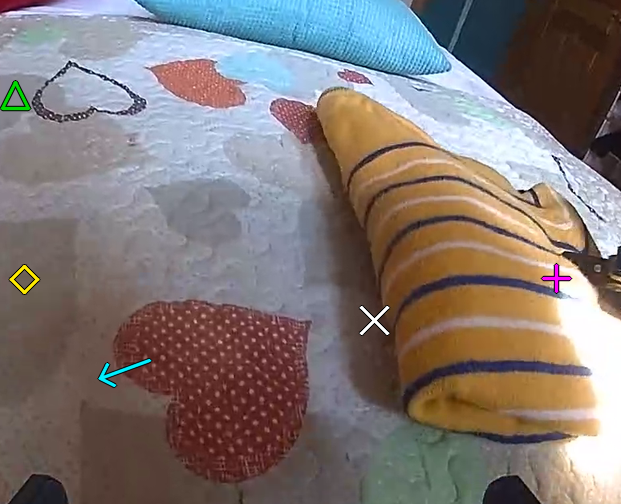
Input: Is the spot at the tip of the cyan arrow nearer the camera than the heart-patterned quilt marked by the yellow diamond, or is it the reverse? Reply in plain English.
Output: Comparing how far the spot at the tip of the cyan arrow and the heart-patterned quilt marked by the yellow diamond are from the camera, the nearer is the spot at the tip of the cyan arrow.
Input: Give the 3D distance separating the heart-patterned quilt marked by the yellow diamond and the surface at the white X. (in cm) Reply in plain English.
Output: distance from the heart-patterned quilt marked by the yellow diamond to the surface at the white X is roughly 18.1 centimeters
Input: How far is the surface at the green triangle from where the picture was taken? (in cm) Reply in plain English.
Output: The surface at the green triangle is at a depth of 37.0 centimeters.
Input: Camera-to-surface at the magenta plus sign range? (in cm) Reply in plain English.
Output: The surface at the magenta plus sign lies at roughly 21.8 centimeters from the camera.
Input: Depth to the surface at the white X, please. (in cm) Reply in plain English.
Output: Looking through the camera, the surface at the white X is about 25.7 centimeters away.
